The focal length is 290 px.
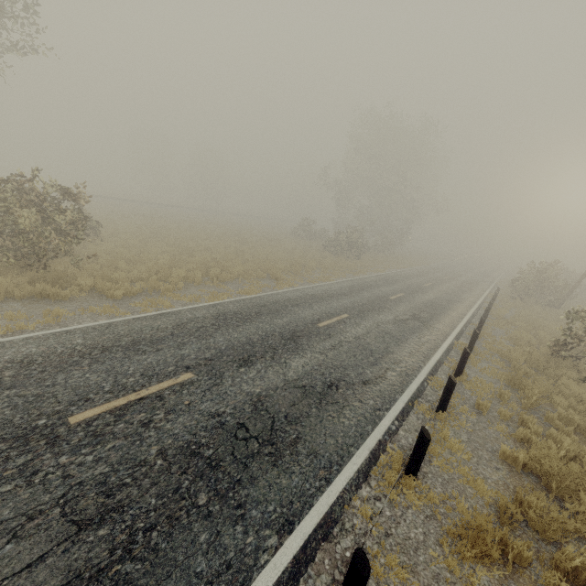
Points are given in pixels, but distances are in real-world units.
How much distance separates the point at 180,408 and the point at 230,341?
9.61 ft

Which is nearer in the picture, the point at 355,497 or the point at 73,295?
the point at 355,497

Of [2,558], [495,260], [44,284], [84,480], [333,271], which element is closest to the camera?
[2,558]

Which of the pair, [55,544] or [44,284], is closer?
[55,544]

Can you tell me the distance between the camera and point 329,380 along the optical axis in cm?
727

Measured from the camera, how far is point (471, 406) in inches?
306

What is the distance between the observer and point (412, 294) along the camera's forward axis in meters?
18.4

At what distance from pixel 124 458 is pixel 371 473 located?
3.96 meters

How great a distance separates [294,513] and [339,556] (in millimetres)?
728

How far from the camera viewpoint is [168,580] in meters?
3.09

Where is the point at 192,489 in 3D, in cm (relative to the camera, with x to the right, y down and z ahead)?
(-138, 270, 403)

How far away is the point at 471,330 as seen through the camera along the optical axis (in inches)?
564

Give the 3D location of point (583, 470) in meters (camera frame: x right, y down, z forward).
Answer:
(5.18, 3.16, 5.22)

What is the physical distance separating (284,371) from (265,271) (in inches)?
432

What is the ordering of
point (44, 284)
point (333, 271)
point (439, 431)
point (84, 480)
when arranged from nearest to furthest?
point (84, 480)
point (439, 431)
point (44, 284)
point (333, 271)

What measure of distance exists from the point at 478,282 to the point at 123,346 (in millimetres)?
32424

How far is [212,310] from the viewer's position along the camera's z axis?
1020cm

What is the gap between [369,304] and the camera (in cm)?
1433

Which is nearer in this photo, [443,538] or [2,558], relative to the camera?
[2,558]
